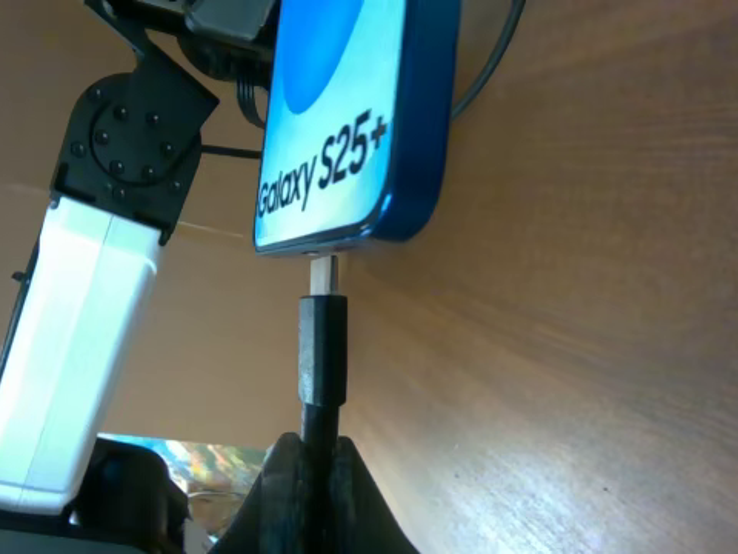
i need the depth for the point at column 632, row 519 About 13.8 in
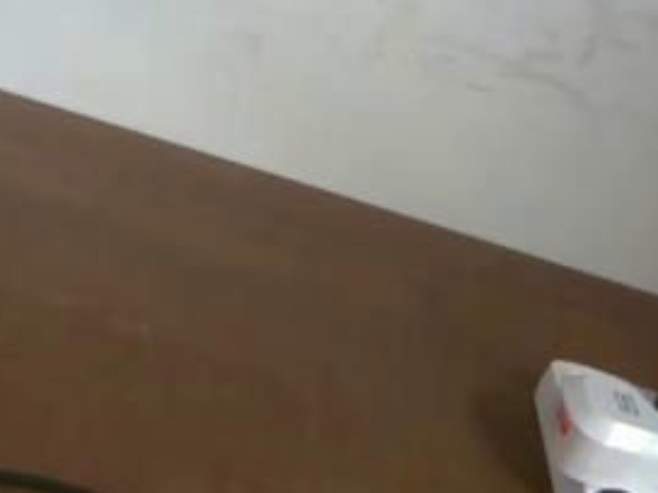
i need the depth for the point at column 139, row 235 About 19.1 in
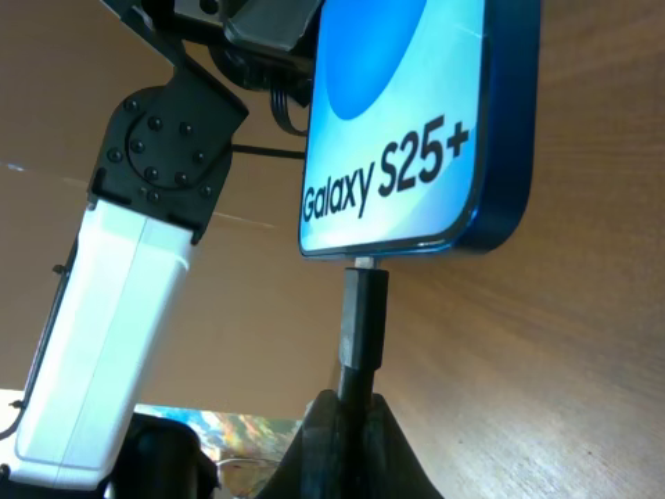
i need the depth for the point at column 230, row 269 About 36.2 in
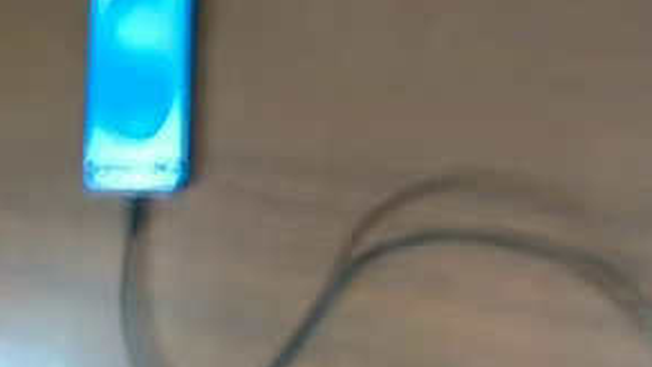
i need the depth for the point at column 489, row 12 About 14.5 in
